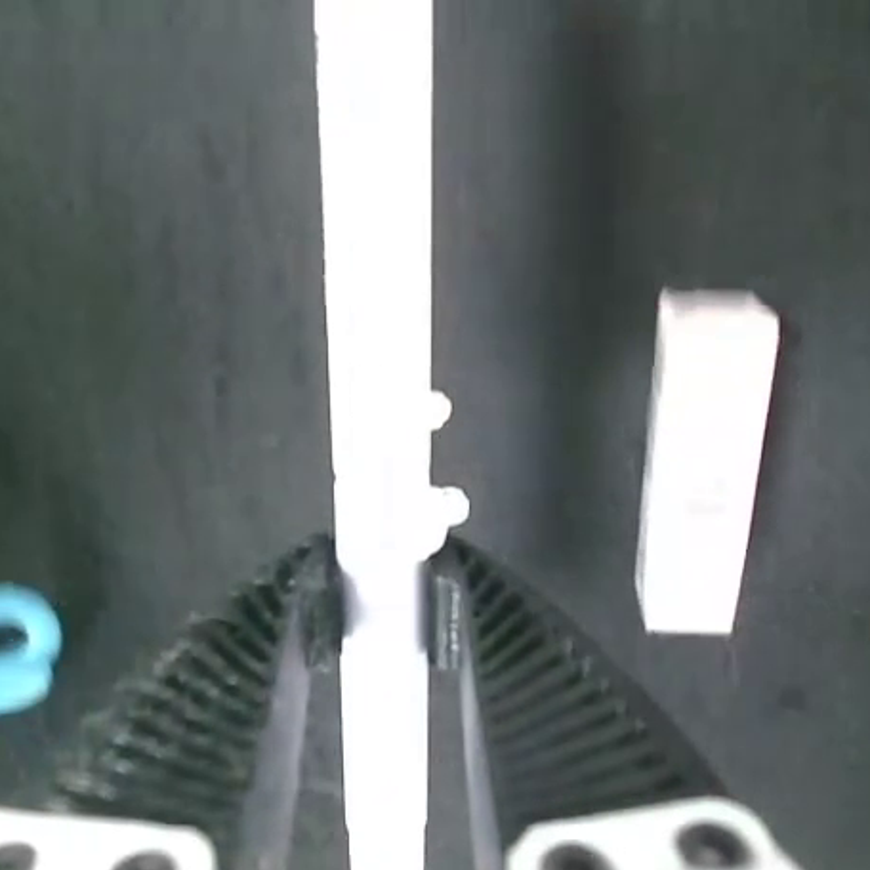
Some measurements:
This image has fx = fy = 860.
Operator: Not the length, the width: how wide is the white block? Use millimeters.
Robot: 19mm
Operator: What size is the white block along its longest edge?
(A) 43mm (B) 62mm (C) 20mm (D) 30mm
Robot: B
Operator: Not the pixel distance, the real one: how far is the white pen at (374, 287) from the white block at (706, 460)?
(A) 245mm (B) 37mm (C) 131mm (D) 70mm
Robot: D
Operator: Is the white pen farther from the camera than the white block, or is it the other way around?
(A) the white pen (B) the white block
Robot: B
